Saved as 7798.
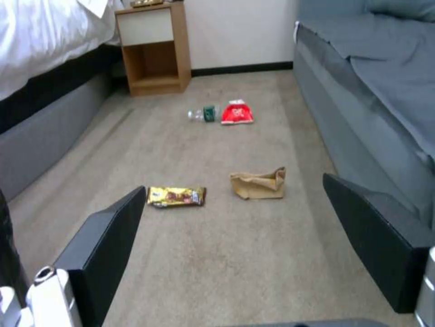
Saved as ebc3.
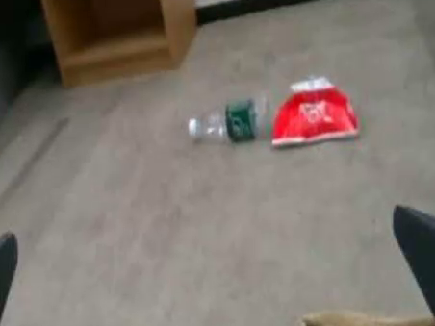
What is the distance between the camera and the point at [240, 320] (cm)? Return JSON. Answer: {"value_cm": 65.7}
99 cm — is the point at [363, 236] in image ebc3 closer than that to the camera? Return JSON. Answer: {"value": true}
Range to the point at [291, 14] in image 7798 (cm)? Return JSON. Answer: {"value_cm": 160.9}
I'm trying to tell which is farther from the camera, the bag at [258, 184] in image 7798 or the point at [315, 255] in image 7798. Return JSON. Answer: {"value": "bag at [258, 184] in image 7798"}
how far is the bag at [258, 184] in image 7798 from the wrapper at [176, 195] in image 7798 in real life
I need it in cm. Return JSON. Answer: {"value_cm": 27.9}
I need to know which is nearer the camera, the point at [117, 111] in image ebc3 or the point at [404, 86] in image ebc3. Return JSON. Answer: {"value": "point at [404, 86] in image ebc3"}
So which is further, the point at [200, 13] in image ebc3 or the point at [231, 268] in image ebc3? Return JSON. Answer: {"value": "point at [200, 13] in image ebc3"}
